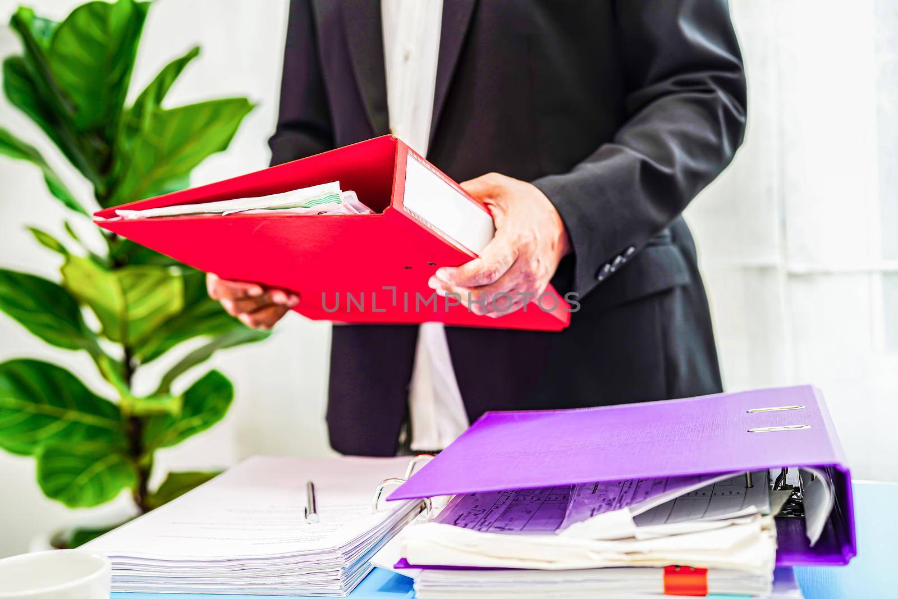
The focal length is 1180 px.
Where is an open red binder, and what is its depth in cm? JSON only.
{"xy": [342, 243], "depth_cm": 88.1}
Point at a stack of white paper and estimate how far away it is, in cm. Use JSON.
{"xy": [266, 205], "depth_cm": 83.6}
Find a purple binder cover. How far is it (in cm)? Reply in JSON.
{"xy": [651, 451], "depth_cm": 78.0}
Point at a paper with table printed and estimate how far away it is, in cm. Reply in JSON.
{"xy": [605, 525], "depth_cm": 73.4}
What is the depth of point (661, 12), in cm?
114.7
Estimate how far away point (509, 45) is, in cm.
117.6
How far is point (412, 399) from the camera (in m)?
1.284
